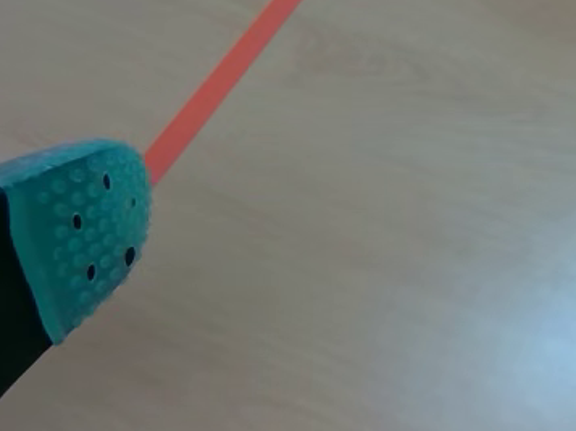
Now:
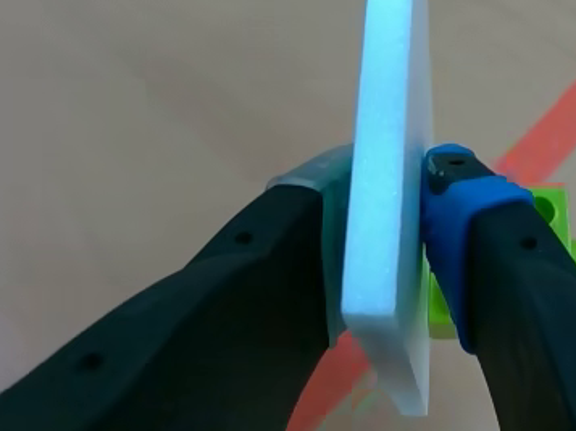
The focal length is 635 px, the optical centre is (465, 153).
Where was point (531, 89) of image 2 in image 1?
[213, 51]
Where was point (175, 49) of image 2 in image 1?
out of view
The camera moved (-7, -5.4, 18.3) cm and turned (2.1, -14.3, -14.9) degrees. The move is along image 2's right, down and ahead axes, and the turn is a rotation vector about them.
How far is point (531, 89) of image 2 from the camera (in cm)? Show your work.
Match in image 1: (213, 51)
Lens distortion: small
With the camera's turn undone = (213, 51) rotated by (-2.1, 14.3, 14.9) degrees = (411, 42)
Shift in x = 411 - 531 = -120 px
Pixels from centre = 411 - 465 = -54 px
Depth = (focal length * move right - pixels from centre * move ahead) / shift = (635 * (-7) - (-54) * 18.3) / (-120) = (-4445 - (-988.2)) / (-120) = -3456.8 / (-120) = 28.8 cm
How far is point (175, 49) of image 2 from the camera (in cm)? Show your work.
Match in image 1: out of view, so can't triangulate
Depth ≈ 29.0 cm
